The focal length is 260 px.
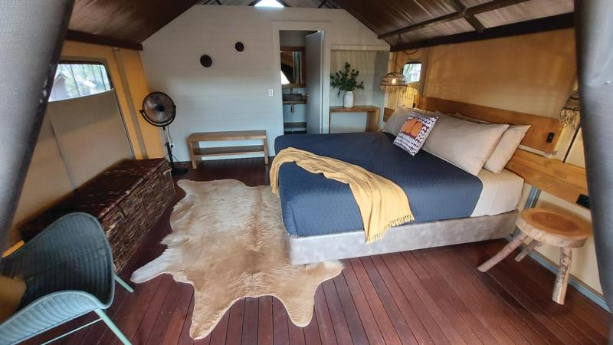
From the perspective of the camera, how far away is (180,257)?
212cm

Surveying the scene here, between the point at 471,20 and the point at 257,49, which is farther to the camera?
the point at 257,49

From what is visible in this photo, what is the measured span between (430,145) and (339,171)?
3.55 ft

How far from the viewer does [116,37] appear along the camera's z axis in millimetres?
2926

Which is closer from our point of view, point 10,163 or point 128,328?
point 10,163

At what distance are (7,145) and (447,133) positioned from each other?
2678 millimetres

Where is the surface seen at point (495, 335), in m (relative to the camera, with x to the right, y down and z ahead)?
(1.11, 0.95, 1.50)

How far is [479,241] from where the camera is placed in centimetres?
228

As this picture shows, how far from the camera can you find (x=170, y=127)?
4.07 metres

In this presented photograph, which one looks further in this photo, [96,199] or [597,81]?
[96,199]

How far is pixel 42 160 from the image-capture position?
183cm

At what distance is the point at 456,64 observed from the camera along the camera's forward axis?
2816mm

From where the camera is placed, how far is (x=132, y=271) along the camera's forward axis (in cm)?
198

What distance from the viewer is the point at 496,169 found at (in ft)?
6.91

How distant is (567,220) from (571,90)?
2.98 ft

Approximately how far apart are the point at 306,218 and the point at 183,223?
147 centimetres

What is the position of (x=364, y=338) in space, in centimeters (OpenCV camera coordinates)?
(34, 96, 149)

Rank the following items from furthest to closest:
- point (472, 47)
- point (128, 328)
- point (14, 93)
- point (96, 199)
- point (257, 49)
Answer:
point (257, 49) → point (472, 47) → point (96, 199) → point (128, 328) → point (14, 93)

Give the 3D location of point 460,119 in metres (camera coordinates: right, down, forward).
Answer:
(1.47, -0.50, 2.46)

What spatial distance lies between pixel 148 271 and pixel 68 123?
1.42 meters

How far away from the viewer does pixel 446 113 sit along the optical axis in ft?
9.79

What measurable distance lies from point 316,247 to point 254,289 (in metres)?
0.53

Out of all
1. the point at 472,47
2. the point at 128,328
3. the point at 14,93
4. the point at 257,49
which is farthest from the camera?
the point at 257,49
